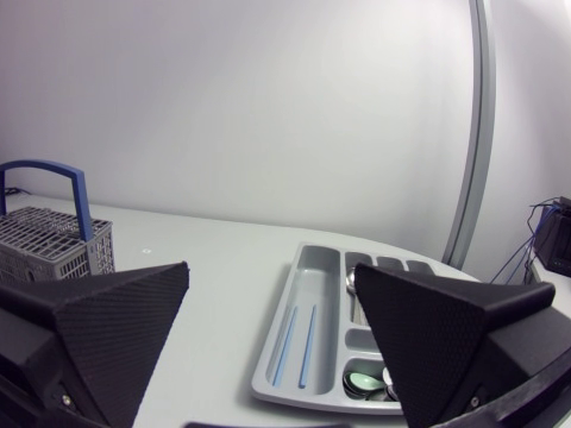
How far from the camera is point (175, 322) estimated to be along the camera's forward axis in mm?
341

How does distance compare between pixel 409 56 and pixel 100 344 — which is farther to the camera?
pixel 409 56

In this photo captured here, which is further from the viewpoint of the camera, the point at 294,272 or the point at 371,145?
the point at 371,145

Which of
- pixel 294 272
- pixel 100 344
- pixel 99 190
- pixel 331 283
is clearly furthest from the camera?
pixel 99 190

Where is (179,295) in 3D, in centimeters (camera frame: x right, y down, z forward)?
(-3.8, 3.0, 9.0)

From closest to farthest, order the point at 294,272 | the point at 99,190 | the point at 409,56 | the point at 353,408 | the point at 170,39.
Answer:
the point at 353,408, the point at 294,272, the point at 170,39, the point at 409,56, the point at 99,190

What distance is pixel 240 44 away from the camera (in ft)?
2.173

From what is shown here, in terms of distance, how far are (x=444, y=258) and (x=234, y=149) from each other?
69.2 cm

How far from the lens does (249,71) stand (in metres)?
0.691

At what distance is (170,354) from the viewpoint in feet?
0.922

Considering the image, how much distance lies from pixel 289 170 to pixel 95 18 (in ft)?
2.874

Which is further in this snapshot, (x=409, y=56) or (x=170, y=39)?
(x=409, y=56)

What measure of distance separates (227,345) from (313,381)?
0.120 metres

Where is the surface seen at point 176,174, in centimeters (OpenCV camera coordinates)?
(-32.6, -11.8, 76.1)

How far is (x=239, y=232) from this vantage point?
715 millimetres

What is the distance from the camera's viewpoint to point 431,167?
2.676ft

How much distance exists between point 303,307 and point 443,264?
0.455m

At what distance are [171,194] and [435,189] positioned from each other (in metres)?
0.877

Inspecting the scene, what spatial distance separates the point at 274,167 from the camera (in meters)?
0.779

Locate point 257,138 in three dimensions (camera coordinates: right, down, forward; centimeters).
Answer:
(-7.9, -21.6, 75.1)

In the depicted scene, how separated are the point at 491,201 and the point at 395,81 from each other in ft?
2.029

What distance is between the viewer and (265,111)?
72.9cm

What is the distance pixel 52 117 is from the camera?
2.140 ft
